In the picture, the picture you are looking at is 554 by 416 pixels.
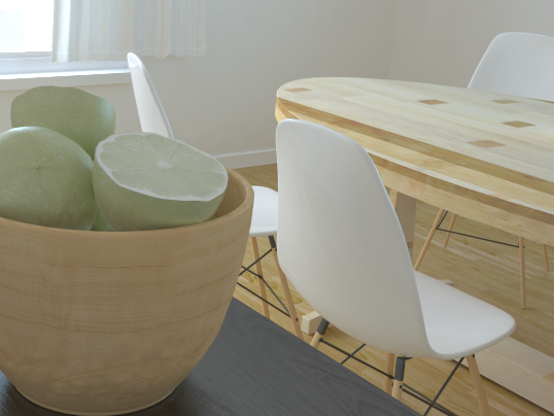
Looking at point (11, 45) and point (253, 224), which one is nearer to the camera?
point (253, 224)

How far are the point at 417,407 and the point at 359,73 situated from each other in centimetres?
282

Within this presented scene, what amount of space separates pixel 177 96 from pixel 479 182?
2517 mm

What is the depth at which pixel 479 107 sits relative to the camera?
9.66 feet

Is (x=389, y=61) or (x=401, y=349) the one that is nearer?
(x=401, y=349)

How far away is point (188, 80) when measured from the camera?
173 inches

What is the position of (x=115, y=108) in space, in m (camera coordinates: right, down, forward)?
(-0.75, -0.46, 4.17)

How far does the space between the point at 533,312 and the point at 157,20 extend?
202 cm

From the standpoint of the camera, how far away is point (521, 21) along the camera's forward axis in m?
4.53

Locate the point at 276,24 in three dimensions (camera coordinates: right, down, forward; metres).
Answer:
(0.00, -0.94, 4.63)

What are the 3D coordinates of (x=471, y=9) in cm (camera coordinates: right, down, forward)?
(100, -103, 475)

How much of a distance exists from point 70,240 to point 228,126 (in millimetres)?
4130

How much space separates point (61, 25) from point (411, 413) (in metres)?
3.44

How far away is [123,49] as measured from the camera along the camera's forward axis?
3.95 meters

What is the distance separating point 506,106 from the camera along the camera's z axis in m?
3.00

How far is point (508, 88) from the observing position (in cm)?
360

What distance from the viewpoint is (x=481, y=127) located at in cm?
266

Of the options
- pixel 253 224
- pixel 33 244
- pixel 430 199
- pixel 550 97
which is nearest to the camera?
pixel 33 244

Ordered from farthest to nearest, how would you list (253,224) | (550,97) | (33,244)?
(550,97)
(253,224)
(33,244)

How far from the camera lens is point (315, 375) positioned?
2.24 ft

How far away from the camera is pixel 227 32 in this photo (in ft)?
14.6

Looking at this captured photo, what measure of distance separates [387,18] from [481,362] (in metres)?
2.79

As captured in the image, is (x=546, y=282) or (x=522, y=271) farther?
(x=546, y=282)
